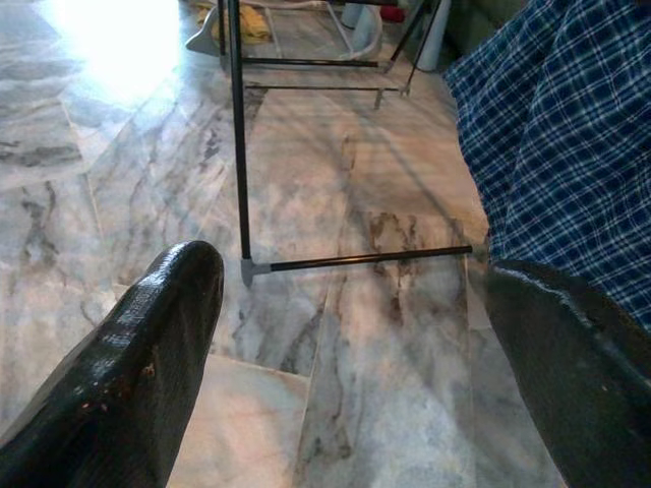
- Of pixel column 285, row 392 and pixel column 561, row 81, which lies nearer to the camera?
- Pretty sure it's pixel column 561, row 81.
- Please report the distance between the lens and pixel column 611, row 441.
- Depth: 2.5 inches.
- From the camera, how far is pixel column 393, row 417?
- About 29.1 inches.
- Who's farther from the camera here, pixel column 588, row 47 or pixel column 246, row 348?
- That would be pixel column 246, row 348.
